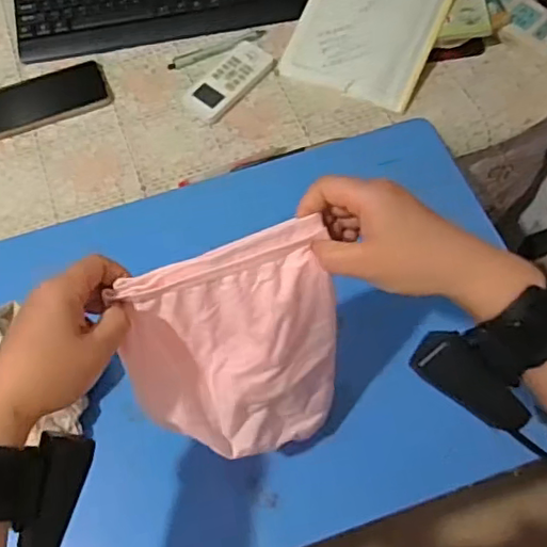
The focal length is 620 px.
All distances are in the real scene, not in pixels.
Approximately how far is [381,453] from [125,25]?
0.643m

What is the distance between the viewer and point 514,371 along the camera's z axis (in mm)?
375

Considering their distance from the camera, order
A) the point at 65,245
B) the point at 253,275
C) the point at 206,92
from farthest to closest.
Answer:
the point at 206,92 → the point at 65,245 → the point at 253,275

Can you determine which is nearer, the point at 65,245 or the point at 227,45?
the point at 65,245

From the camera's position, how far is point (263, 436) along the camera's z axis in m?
0.513

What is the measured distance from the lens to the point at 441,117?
0.783m

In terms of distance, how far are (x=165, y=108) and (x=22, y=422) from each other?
21.57 inches

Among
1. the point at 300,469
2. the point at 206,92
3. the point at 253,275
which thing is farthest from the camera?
the point at 206,92

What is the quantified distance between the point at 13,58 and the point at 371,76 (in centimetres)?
48.8

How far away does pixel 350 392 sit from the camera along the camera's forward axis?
0.619m

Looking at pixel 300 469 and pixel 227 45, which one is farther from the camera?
pixel 227 45

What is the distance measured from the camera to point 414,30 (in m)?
0.807

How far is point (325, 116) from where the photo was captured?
78.9 cm

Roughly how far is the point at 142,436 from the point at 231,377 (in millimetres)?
187

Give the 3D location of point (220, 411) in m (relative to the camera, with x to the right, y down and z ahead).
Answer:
(-0.042, 0.106, 0.489)

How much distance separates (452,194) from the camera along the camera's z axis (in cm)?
72.3

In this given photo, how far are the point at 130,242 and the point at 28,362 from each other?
41.7cm

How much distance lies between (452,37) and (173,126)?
38.2cm

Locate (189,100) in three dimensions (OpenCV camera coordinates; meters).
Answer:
(-0.109, -0.224, 0.785)

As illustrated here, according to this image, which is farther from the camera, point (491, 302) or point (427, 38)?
point (427, 38)

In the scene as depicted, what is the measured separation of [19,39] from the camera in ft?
2.690

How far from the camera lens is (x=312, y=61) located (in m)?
0.811

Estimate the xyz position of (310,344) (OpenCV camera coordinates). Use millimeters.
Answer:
(28, 54, 481)
